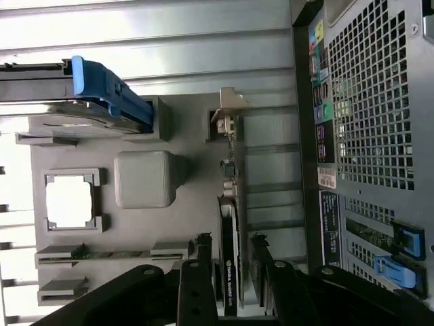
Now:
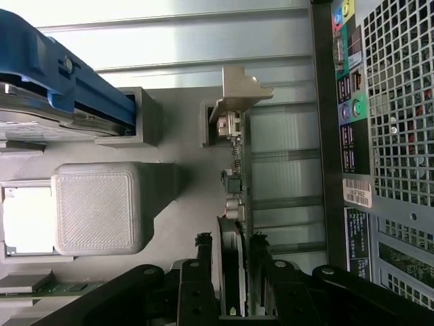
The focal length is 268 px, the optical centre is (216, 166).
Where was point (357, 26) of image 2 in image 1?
[325, 47]
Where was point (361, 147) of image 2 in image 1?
[330, 142]
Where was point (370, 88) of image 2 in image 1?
[334, 96]
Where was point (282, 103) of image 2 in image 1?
[270, 106]
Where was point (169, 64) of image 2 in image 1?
[177, 74]
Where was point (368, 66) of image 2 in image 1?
[332, 79]
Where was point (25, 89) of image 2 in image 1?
[97, 104]
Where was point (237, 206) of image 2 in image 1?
[232, 186]
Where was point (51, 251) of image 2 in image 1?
[83, 226]
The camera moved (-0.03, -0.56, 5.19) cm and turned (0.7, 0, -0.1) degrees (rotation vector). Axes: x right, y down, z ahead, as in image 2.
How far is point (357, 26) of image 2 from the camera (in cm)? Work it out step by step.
Match in image 1: (325, 47)
Lens distortion: small
Without the rotation = (325, 47) rotated by (-0.7, 0, 0.1) degrees = (325, 51)
Disparity in x = 325 − 357 = -32 px
Pixels from centre = 325 − 216 = 109 px
Depth = (focal length × move right − pixels from centre × move ahead) ÷ disparity = (268 × (-0.03) − 109 × 5.19) ÷ (-32) = (-8.04 − 565.71) ÷ (-32) = -573.75 ÷ (-32) = 17.9 cm
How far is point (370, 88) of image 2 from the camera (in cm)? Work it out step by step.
Match in image 1: (334, 96)
Lens distortion: small
Without the rotation = (334, 96) rotated by (-0.7, 0, 0.1) degrees = (334, 100)
Disparity in x = 334 − 370 = -36 px
Pixels from centre = 334 − 216 = 118 px
Depth = (focal length × move right − pixels from centre × move ahead) ÷ disparity = (268 × (-0.03) − 118 × 5.19) ÷ (-36) = (-8.04 − 612.42) ÷ (-36) = -620.46 ÷ (-36) = 17.2 cm
